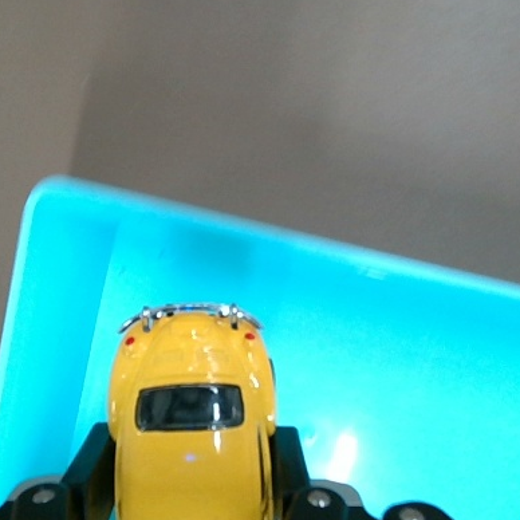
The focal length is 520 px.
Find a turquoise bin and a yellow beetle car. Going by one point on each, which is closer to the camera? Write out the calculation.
Turquoise bin: at (492, 401), depth ≈ 31.7 cm
Yellow beetle car: at (192, 408), depth ≈ 13.0 cm
Depths: 13.0 < 31.7
Answer: yellow beetle car
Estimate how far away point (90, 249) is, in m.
0.301
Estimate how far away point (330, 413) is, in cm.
32.8
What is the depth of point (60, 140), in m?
0.334
